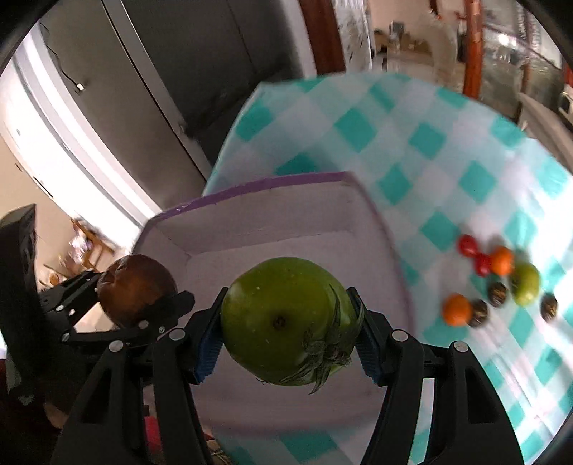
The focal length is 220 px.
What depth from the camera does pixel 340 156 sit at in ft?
0.97

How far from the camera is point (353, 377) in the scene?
22.6 centimetres

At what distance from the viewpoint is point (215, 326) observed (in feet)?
0.28

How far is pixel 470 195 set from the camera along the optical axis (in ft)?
0.86

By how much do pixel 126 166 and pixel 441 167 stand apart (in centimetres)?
109.0

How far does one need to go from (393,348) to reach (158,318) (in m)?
0.14

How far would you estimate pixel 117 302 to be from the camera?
0.12 m

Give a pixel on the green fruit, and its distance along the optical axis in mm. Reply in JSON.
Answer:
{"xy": [283, 318], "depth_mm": 79}

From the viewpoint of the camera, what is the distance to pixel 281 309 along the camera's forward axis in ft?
0.26

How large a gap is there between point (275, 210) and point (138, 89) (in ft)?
1.68

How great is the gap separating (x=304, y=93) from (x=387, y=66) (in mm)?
3881

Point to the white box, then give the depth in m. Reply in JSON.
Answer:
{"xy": [272, 186], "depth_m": 0.271}

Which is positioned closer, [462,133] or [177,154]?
[462,133]

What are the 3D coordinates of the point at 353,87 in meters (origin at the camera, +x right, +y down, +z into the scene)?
(0.107, -0.237, 0.280)

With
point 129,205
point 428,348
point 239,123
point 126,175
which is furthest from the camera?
point 129,205

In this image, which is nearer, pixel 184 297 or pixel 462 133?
pixel 184 297

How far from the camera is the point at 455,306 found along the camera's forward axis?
207 mm

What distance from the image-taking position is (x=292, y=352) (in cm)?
7.5

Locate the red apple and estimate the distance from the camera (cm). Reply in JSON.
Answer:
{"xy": [138, 286], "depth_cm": 12.8}

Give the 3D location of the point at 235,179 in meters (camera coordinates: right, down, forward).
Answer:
(-0.076, -0.084, 0.312)
